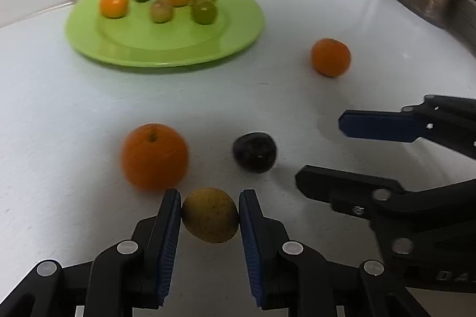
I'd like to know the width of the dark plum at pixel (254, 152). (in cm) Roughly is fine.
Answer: 3 cm.
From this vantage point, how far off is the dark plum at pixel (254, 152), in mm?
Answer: 159 mm.
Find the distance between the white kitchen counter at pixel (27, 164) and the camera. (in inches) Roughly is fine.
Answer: 6 in.
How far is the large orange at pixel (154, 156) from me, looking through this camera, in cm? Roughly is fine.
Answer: 14 cm.
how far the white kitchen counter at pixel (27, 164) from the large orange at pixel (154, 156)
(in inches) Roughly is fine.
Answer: 4 in.
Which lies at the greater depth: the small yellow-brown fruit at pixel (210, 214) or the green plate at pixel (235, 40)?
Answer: The green plate.
